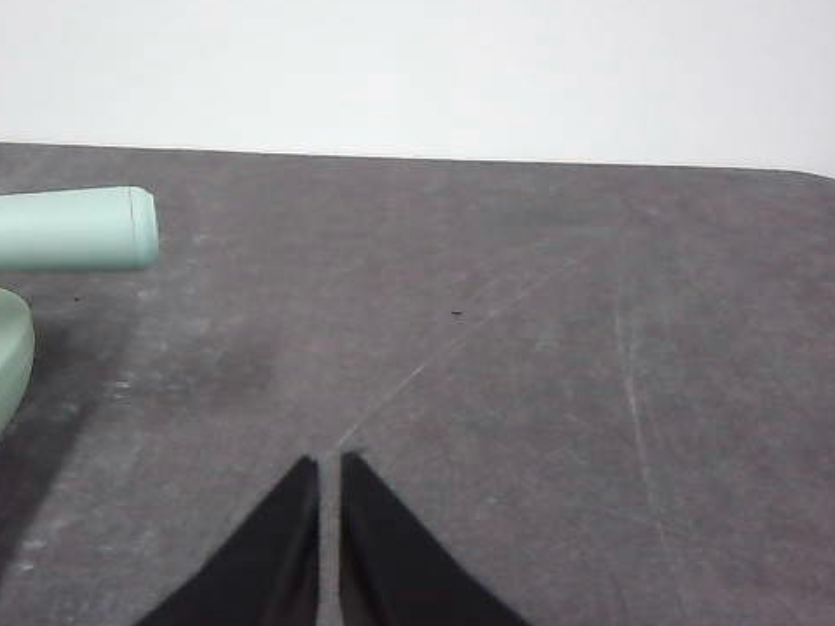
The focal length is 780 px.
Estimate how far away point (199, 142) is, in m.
0.73
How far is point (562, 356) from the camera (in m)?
0.43
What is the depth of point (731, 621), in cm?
27.7
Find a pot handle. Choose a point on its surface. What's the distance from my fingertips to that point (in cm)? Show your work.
Where the fingertips would meet: at (332, 482), depth ≈ 12.3 cm
Pot handle: at (74, 227), depth ≈ 27.8 cm
Forward = object depth − fingertip depth = 27.8 − 12.3 = 15.5 cm
Right of the fingertips ≈ -9.0 cm
Down from the fingertips ≈ -5.3 cm
Total distance = √(forward² + right² + down²) = √(15.5² + (-9.0)² + (-5.3)²) = 18.7 cm
